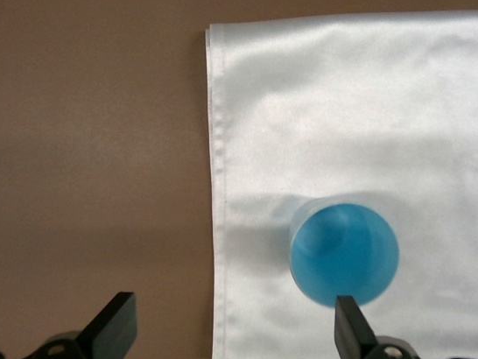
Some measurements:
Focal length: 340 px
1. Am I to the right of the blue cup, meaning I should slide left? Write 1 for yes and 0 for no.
0
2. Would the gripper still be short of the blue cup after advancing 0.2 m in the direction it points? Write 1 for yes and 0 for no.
0
